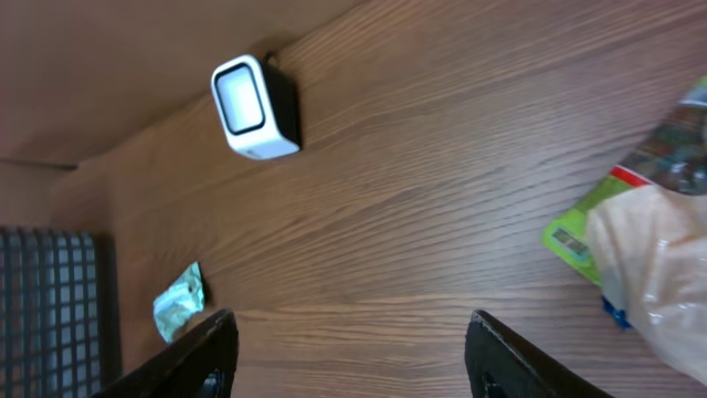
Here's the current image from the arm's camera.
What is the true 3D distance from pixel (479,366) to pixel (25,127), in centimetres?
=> 91.5
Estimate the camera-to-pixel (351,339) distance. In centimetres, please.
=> 44.7
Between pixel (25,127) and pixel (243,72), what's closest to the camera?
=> pixel (243,72)
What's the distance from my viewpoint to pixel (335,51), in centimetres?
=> 48.5
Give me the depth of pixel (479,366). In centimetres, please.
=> 8.5
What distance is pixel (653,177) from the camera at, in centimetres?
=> 27.1
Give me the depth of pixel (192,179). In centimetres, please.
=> 63.3
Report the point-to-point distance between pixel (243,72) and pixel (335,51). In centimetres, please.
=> 12.6
